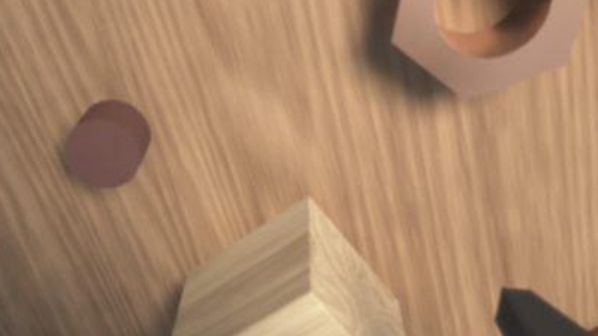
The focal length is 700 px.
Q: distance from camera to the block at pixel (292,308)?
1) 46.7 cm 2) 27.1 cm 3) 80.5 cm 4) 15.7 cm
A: 4)
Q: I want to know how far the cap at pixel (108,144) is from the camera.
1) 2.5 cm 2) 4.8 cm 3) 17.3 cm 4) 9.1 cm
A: 3)
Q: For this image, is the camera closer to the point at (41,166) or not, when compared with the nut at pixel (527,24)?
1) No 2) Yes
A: 1)
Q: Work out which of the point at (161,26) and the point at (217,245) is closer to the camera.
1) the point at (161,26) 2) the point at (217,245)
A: 1)
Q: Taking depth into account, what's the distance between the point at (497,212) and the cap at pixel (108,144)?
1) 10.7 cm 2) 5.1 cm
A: 1)
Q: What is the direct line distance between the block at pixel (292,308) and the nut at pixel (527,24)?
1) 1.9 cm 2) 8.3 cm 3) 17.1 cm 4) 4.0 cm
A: 2)
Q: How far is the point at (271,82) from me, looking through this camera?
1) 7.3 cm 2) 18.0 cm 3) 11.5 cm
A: 2)
